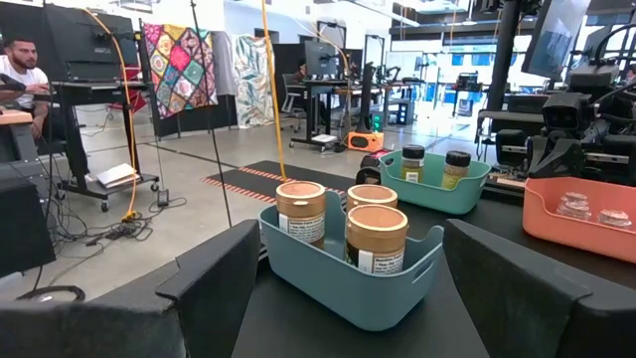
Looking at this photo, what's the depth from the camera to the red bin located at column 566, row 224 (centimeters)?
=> Approx. 48.1 cm.
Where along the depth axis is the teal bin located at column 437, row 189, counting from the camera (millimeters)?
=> Approx. 595 mm.
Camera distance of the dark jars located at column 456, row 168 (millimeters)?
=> Approx. 608 mm.
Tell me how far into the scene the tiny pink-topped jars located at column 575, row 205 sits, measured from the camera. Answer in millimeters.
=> Approx. 492 mm.
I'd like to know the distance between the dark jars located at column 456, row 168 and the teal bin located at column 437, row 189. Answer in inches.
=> Approx. 2.3 in.
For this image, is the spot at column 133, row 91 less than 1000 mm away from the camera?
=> No.
